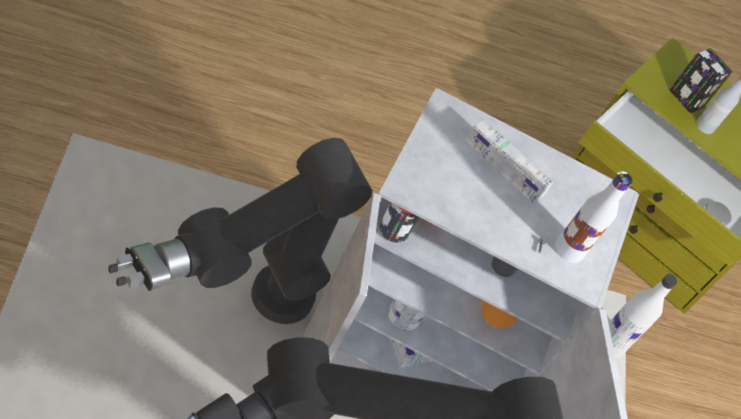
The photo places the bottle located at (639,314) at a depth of 262 cm.
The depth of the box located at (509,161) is 222 cm.
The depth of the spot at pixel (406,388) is 189 cm.
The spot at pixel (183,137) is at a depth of 364 cm.
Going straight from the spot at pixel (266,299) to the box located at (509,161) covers 66 cm.
